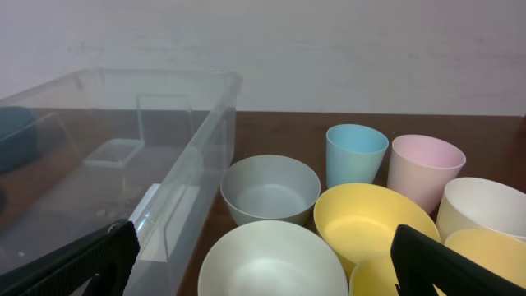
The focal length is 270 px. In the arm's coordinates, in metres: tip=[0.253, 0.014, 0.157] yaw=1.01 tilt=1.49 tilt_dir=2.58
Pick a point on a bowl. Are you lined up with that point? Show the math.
Bowl: pixel (271, 259)
Spot straight below the gripper: below the image
Gap right in the image ≈ 0.002 m
Gap up in the image ≈ 0.115 m
Image right, in the arm's axes = (cos(yaw), sin(yaw)) = (cos(1.01), sin(1.01)) = (0.532, 0.847)
Image up, in the arm's axes = (-sin(yaw), cos(yaw)) = (-0.847, 0.532)
Move = gap right × image right + gap up × image up = 0.002 × (0.532, 0.847) + 0.115 × (-0.847, 0.532) = (-0.096, 0.063) m
Target = tip + move = (0.253, 0.014) + (-0.096, 0.063) = (0.157, 0.077) m
Distance to move = √((-0.096)² + 0.063²) = 0.115 m
Lined up (within 0.02 m)? 0.115 ≥ 0.02, so no
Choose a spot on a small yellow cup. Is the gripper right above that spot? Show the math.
Small yellow cup: pixel (360, 210)
Spot straight below the gripper: below the image
Gap right in the image ≈ 0.115 m
Gap up in the image ≈ 0.186 m
Image right, in the arm's axes = (cos(yaw), sin(yaw)) = (cos(1.01), sin(1.01)) = (0.532, 0.847)
Image up, in the arm's axes = (-sin(yaw), cos(yaw)) = (-0.847, 0.532)
Move = gap right × image right + gap up × image up = 0.115 × (0.532, 0.847) + 0.186 × (-0.847, 0.532) = (-0.096, 0.196) m
Target = tip + move = (0.253, 0.014) + (-0.096, 0.196) = (0.157, 0.210) m
Distance to move = √((-0.096)² + 0.196²) = 0.218 m
Lined up (within 0.02 m)? 0.218 ≥ 0.02, so no
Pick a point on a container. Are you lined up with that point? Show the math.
Container: pixel (134, 127)
Spot straight below the gripper: below the image
Gap right in the image ≈ -0.233 m
Gap up in the image ≈ 0.363 m
Image right, in the arm's axes = (cos(yaw), sin(yaw)) = (cos(1.01), sin(1.01)) = (0.532, 0.847)
Image up, in the arm's axes = (-sin(yaw), cos(yaw)) = (-0.847, 0.532)
Move = gap right × image right + gap up × image up = -0.233 × (0.532, 0.847) + 0.363 × (-0.847, 0.532) = (-0.431, -0.004) m
Target = tip + move = (0.253, 0.014) + (-0.431, -0.004) = (-0.178, 0.010) m
Distance to move = √((-0.431)² + (-0.004)²) = 0.431 m
Lined up (within 0.02 m)? 0.431 ≥ 0.02, so no
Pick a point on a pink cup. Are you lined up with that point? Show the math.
Pink cup: pixel (422, 181)
Spot straight below the gripper: below the image
Gap right in the image ≈ 0.176 m
Gap up in the image ≈ 0.178 m
Image right, in the arm's axes = (cos(yaw), sin(yaw)) = (cos(1.01), sin(1.01)) = (0.532, 0.847)
Image up, in the arm's axes = (-sin(yaw), cos(yaw)) = (-0.847, 0.532)
Move = gap right × image right + gap up × image up = 0.176 × (0.532, 0.847) + 0.178 × (-0.847, 0.532) = (-0.057, 0.244) m
Target = tip + move = (0.253, 0.014) + (-0.057, 0.244) = (0.196, 0.258) m
Distance to move = √((-0.057)² + 0.244²) = 0.251 m
Lined up (within 0.02 m)? 0.251 ≥ 0.02, so no
